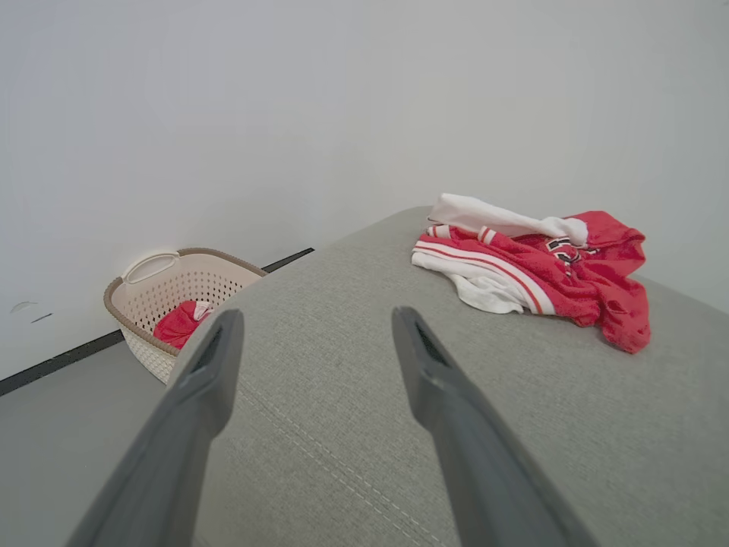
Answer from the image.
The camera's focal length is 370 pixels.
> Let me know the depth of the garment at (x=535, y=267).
Maybe 37.3 centimetres.
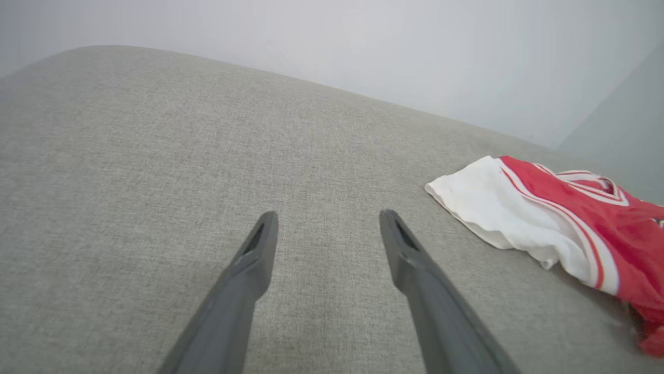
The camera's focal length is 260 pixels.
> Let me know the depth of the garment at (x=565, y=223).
Maybe 20.3 centimetres.
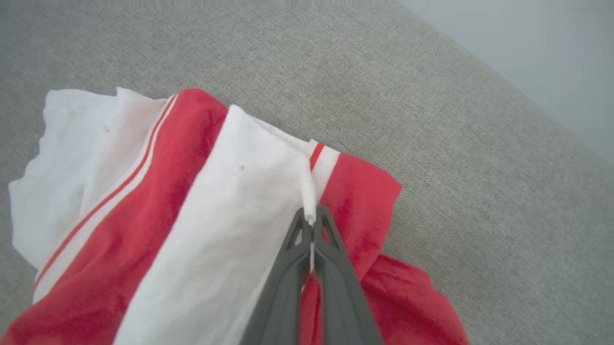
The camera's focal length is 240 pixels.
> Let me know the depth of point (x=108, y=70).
Maybe 16.1 centimetres.
